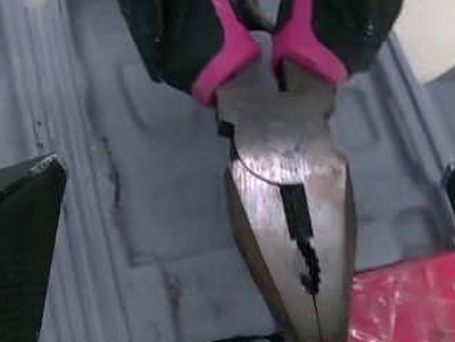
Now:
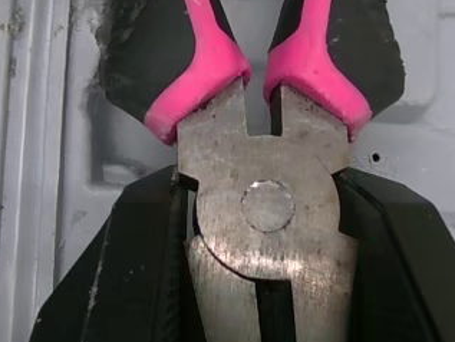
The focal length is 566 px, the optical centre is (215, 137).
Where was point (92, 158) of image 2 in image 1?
[127, 252]
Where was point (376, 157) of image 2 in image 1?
hidden
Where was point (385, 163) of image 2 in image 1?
hidden
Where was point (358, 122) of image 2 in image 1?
moved
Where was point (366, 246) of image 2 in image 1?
on the gripper
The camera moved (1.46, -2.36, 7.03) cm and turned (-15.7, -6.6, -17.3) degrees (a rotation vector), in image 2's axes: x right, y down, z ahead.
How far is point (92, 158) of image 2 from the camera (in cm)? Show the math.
In image 1: (127, 252)
Lens distortion: small
With the camera's turn undone = (127, 252) rotated by (15.7, 6.6, 17.3) degrees = (187, 76)
Parallax in x = 187 - 92 = 95 px
Pixels from centre = 187 - 215 = -28 px
Depth = (focal length * move right - pixels from centre * move ahead) / parallax = (566 * 1.46 - (-28) * 7.03) / 95 = (826.36 - (-196.84)) / 95 = 1023.2 / 95 = 10.8 cm
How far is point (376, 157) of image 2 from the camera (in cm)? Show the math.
In image 1: hidden, so can't triangulate
Depth by eye: about 11.9 cm
